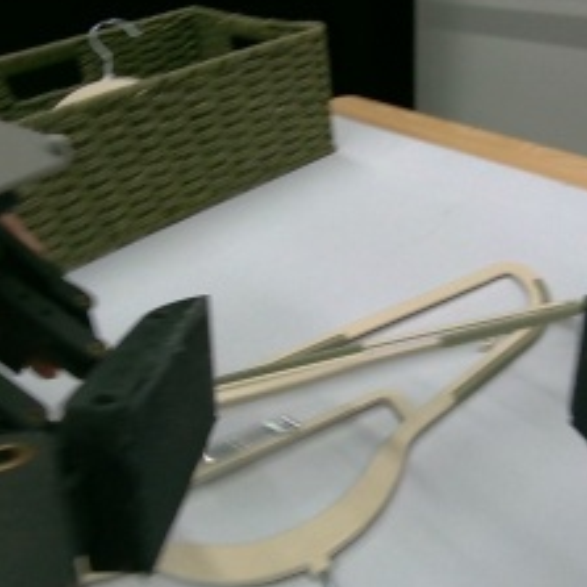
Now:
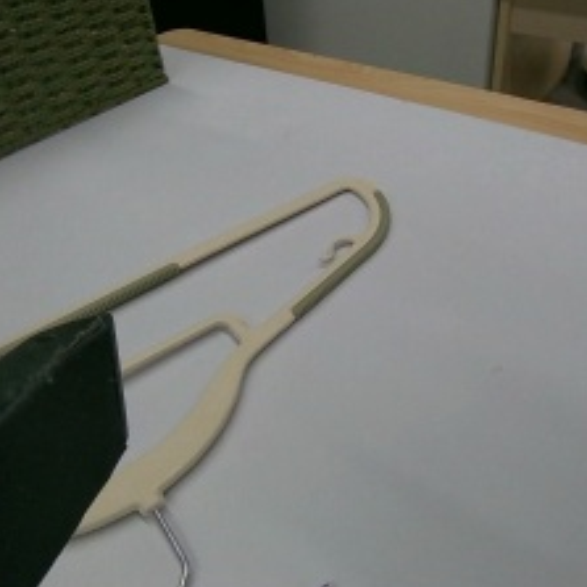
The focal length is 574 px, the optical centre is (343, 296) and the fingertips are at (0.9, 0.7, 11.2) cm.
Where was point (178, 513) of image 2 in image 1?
[342, 579]
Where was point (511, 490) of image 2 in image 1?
out of view
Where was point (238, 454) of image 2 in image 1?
[396, 531]
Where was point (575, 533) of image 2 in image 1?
out of view
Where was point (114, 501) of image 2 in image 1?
[288, 558]
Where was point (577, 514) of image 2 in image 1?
out of view
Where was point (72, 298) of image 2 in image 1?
[251, 357]
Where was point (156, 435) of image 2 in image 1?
[325, 500]
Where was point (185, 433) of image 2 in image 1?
[352, 502]
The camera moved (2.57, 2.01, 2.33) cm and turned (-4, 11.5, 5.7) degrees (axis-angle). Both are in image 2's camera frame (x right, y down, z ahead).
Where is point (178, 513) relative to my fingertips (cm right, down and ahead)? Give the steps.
Same point in image 1: (342, 579)
Lens distortion: small
Without the rotation = (342, 579) rotated by (4, -11.5, -5.7) degrees = (253, 539)
Shift in x = 253 - 178 = 75 px
Pixels from centre = 253 - 343 = -90 px
Depth = (focal length * move right - pixels from centre * move ahead) / shift = (574 * 2.57 - (-90) * 2.33) / 75 = (1475.18 - (-209.7)) / 75 = 1684.88 / 75 = 22.5 cm
Right of the camera = (x - centre x) * depth / focal length = (178 - 343) * 22.5 / 574 = -6.5 cm
Down from the camera = (y - centre y) * depth / focal length = (513 - 296) * 22.5 / 574 = 8.5 cm
Offset = (right, down, depth) - fingertips = (-6.5, 8.5, 22.5) - (0.9, 0.7, 11.2) = (-7.4, 7.8, 11.3) cm
Between the fingers? no
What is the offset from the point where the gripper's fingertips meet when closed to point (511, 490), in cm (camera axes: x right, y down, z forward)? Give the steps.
Same point in image 1: out of view, so can't triangulate
Depth: about 21.3 cm
Right of the camera = (x - centre x) * depth / focal length = (511 - 343) * 21.3 / 574 = 6.2 cm
Down from the camera = (y - centre y) * depth / focal length = (490 - 296) * 21.3 / 574 = 7.2 cm
Offset = (right, down, depth) - fingertips = (6.2, 7.2, 21.3) - (0.9, 0.7, 11.2) = (5.3, 6.5, 10.1) cm
Between the fingers? no
